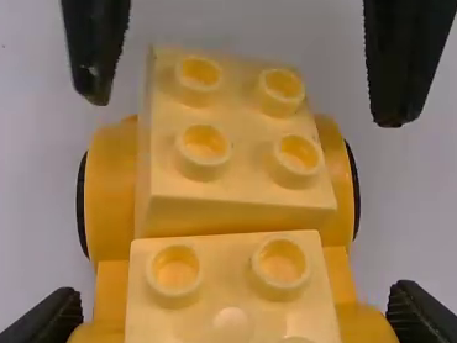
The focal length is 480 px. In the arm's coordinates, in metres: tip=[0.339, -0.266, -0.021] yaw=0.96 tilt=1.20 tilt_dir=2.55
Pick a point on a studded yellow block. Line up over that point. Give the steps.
Studded yellow block: pixel (231, 339)
Spot straight below the gripper: (235, 312)
Gap right in the picture: about 0.001 m
Gap up in the picture: about -0.014 m
Picture right, in the arm's axes = (cos(yaw), sin(yaw)) = (cos(0.96), sin(0.96)) = (0.574, 0.819)
Picture up, in the arm's axes = (-sin(yaw), cos(yaw)) = (-0.819, 0.574)
Move = gap right * picture right + gap up * picture up = 0.001 * (0.574, 0.819) + (-0.014) * (-0.819, 0.574) = (0.012, -0.007) m
Goal = tip + move = (0.339, -0.266) + (0.012, -0.007) = (0.351, -0.273) m
Distance to move = sqrt(0.012^2 + (-0.007)^2) = 0.014 m
Lined up to begin with (within 0.02 m)? 0.014 < 0.02, so yes
